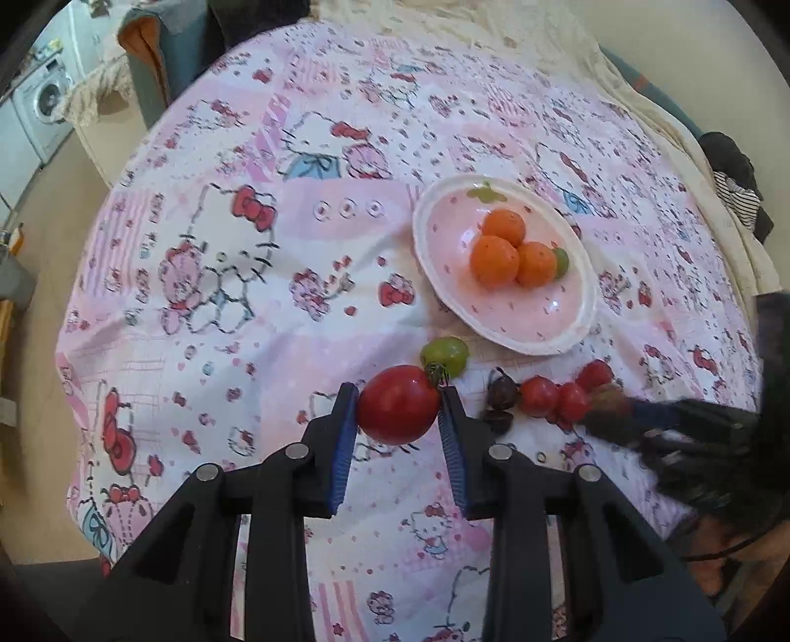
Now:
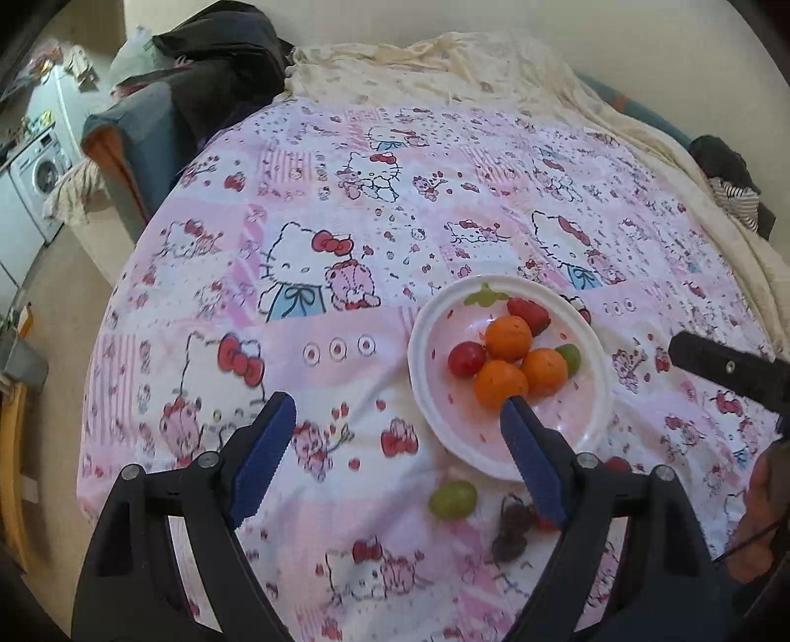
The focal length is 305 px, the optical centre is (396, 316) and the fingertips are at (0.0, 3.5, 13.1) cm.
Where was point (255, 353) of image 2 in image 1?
[268, 203]
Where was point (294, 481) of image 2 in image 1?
[289, 318]
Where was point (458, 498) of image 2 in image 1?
[450, 350]
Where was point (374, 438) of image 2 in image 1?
[372, 288]
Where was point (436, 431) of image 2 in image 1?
[434, 284]
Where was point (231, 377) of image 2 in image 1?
[242, 221]
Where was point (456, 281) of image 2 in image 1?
[461, 174]
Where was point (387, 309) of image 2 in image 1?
[397, 183]
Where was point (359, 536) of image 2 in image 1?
[347, 377]
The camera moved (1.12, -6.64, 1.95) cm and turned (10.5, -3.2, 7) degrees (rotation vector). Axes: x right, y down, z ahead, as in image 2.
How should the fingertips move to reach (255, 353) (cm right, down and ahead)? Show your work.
In image 1: (268, 203)
Lens distortion: too large to triangulate
Depth by eye ≈ 22.0 cm
Right of the camera ≈ -11.1 cm
Down from the camera ≈ 2.9 cm
Offset = (right, down, depth) - fingertips = (-11.1, 2.9, 22.0) - (0.0, 3.5, 13.1) = (-11.1, -0.6, 8.9) cm
Between the fingers? no
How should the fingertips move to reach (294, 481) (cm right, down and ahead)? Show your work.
In image 1: (289, 318)
Lens distortion: too large to triangulate
Depth by eye ≈ 17.9 cm
Right of the camera ≈ -7.1 cm
Down from the camera ≈ 11.3 cm
Offset = (right, down, depth) - fingertips = (-7.1, 11.3, 17.9) - (0.0, 3.5, 13.1) = (-7.1, 7.8, 4.8) cm
Between the fingers? no
